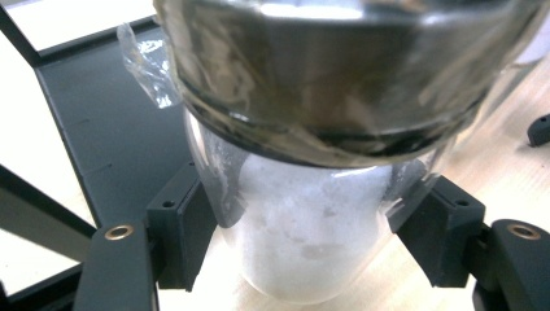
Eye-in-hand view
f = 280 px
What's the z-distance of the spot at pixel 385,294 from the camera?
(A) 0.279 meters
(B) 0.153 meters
B
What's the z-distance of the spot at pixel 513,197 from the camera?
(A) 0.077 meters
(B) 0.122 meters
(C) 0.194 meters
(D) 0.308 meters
C
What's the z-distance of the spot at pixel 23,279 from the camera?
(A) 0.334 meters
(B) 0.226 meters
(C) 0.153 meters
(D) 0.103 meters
C
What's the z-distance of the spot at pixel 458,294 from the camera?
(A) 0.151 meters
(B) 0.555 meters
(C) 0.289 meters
A
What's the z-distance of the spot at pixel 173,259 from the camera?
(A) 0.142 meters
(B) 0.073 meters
B
